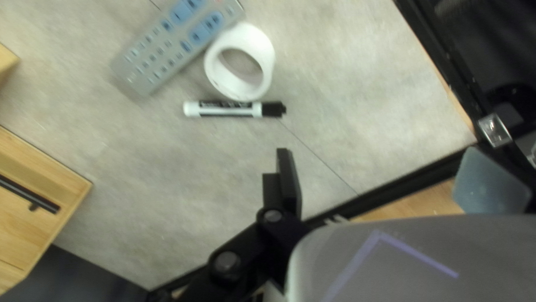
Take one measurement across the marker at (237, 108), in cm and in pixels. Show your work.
Actual span: about 12.3 cm
Opposite edges: (183, 108), (285, 109)
Span in the image = sqrt((285 - 183)^2 + (109 - 108)^2) = 102 px
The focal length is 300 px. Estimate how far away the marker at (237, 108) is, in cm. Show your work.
Depth = focal length * actual span / span in the image = 300 * 12.3 / 102 = 36.2 cm
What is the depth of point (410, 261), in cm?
7.0
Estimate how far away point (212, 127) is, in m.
0.394
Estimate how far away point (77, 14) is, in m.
0.309
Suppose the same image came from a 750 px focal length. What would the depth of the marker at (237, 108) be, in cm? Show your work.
Depth = focal length * actual span / span in the image = 750 * 12.3 / 102 = 90.4 cm
